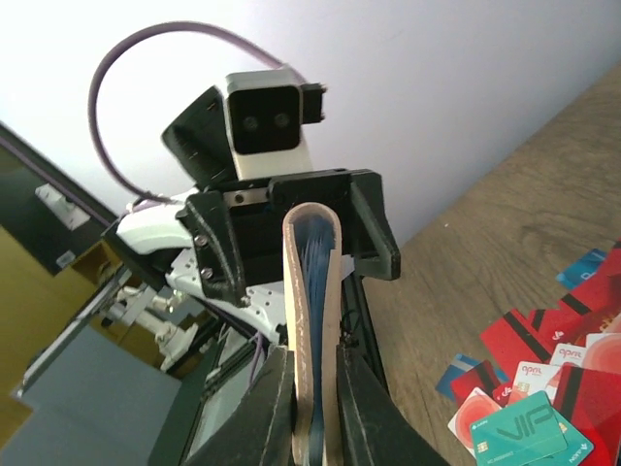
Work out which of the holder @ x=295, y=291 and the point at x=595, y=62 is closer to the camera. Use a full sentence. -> Of the holder @ x=295, y=291 and the point at x=595, y=62, the shallower in depth is the holder @ x=295, y=291.
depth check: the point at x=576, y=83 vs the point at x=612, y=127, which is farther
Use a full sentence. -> Measured from the camera, the farther of the point at x=576, y=83 and the point at x=612, y=127 is the point at x=576, y=83.
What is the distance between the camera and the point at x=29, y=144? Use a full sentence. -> The range from the camera to the point at x=29, y=144 is 77.8 centimeters.
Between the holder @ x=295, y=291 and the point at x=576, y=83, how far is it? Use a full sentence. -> distance from the point at x=576, y=83 to the holder @ x=295, y=291 is roughly 86.9 centimeters
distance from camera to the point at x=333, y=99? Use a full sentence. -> The point at x=333, y=99 is at a depth of 73.8 centimeters.
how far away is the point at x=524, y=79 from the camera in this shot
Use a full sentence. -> The photo places the point at x=524, y=79 at a depth of 72.1 centimeters.
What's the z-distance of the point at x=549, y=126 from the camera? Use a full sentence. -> The camera sees the point at x=549, y=126 at a depth of 66.7 centimeters.
